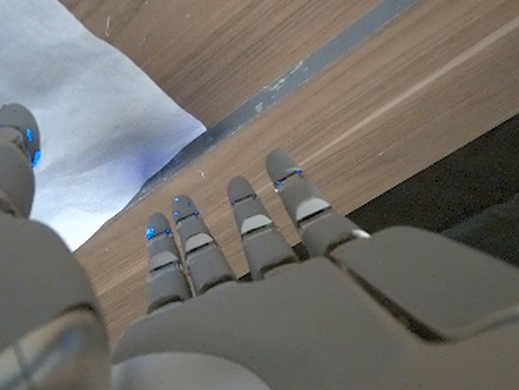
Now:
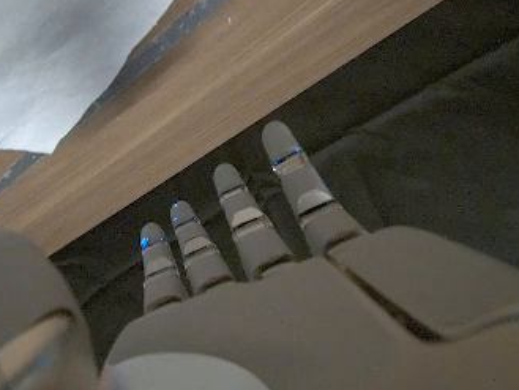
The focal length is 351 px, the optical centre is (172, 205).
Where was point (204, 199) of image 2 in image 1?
hidden
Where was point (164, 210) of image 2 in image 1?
hidden
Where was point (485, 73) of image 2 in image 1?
[457, 236]
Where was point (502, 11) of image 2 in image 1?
[459, 185]
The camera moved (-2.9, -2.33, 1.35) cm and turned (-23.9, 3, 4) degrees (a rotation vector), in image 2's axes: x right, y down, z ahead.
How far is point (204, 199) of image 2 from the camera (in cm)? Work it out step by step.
Same point in image 1: hidden, so can't triangulate
Depth ≈ 45.8 cm
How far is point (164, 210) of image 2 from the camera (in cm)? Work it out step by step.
Same point in image 1: hidden, so can't triangulate
Depth ≈ 48.7 cm
